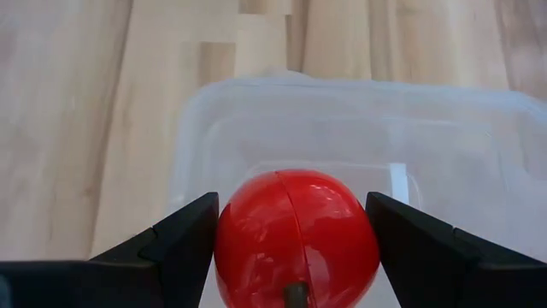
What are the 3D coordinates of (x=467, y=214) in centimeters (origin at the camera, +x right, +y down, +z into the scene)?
(13.9, 4.1, 19.6)

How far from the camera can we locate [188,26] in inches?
9.32

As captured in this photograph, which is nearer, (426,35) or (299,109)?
(299,109)

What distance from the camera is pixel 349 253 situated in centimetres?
8.3

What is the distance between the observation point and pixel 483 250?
63 mm

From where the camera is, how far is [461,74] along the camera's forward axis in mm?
225

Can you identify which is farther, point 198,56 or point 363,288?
point 198,56

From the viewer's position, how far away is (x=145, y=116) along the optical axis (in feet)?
0.712

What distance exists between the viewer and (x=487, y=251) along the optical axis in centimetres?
6.2

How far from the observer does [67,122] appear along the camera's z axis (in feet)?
0.710

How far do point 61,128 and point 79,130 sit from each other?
0.015m

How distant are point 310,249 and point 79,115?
0.727ft

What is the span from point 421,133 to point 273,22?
151 mm

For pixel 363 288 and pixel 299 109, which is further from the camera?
pixel 299 109

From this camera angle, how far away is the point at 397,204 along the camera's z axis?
0.304ft

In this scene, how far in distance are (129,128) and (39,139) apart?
7.0 centimetres

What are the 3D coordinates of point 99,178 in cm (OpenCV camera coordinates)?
(-12.8, 1.6, 20.6)

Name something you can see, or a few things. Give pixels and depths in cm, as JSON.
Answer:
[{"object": "red ball", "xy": [294, 235], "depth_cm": 8.1}, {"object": "tupperware", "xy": [359, 90], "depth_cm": 22.1}]
